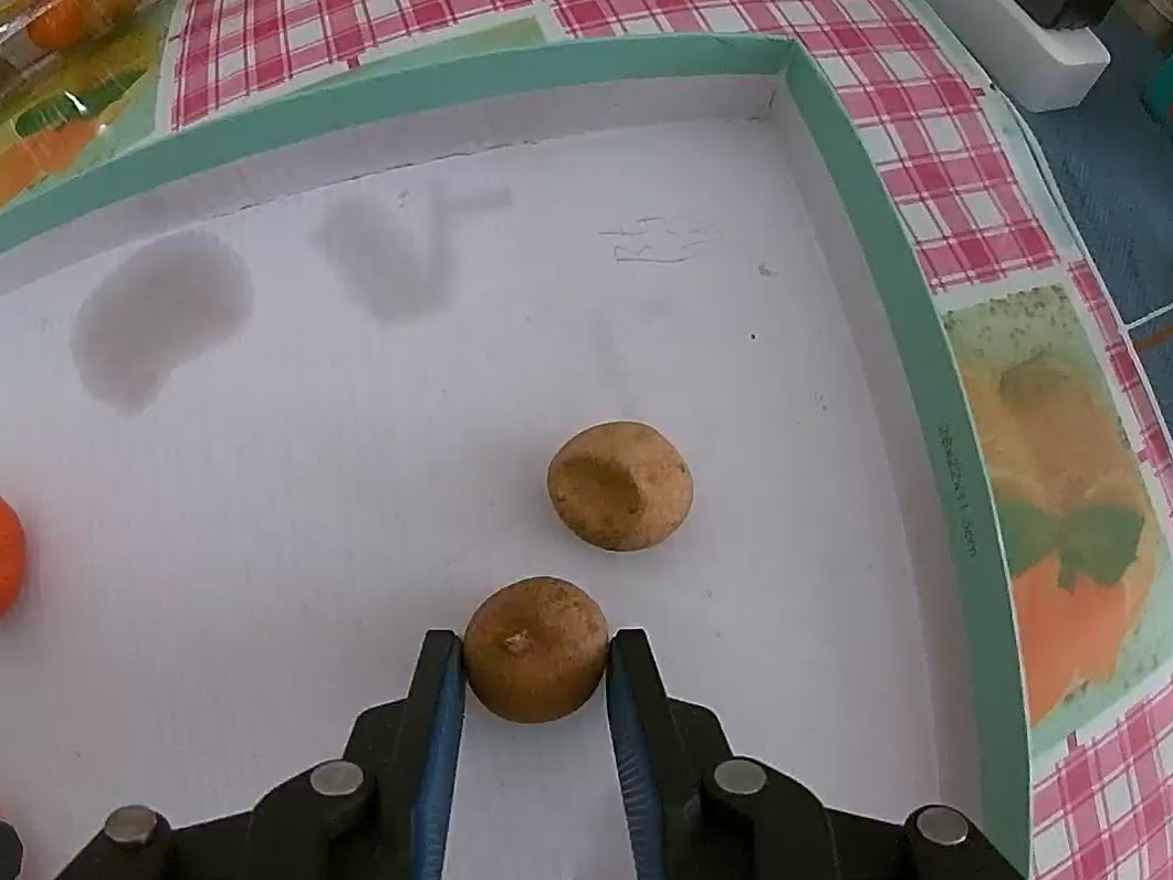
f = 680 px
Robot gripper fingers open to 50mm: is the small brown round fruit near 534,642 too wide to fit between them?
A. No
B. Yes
A
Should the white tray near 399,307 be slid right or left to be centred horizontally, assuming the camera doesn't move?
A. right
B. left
A
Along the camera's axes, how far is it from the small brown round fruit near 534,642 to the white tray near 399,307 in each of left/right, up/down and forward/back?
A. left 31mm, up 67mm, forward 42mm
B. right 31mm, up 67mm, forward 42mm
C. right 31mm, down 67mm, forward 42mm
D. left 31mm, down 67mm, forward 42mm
A
